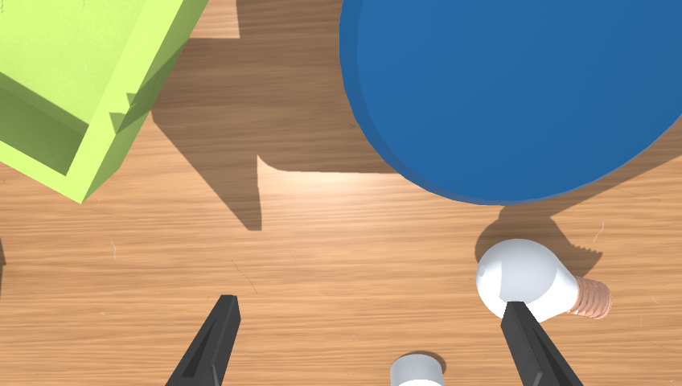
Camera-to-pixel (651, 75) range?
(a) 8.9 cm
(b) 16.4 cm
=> a
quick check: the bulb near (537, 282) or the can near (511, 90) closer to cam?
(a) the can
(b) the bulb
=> a
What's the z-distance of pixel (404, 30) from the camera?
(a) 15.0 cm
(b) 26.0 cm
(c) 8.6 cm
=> c
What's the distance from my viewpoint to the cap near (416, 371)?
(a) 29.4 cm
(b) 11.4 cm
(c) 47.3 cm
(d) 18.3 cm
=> d
